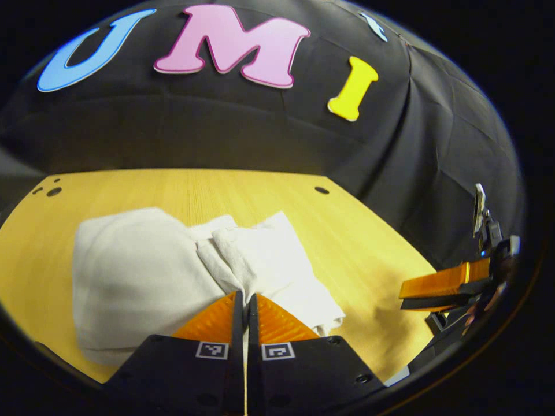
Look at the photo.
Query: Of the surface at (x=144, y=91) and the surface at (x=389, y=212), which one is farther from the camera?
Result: the surface at (x=389, y=212)
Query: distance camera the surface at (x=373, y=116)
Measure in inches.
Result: 23.3 inches
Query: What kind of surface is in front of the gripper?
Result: It is a light, wood-toned tabletop.
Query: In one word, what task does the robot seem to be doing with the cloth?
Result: Folding
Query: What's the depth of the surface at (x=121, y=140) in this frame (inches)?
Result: 13.4 inches
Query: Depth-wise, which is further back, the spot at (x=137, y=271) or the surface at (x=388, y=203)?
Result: the surface at (x=388, y=203)
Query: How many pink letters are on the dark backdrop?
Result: There is one pink letter.
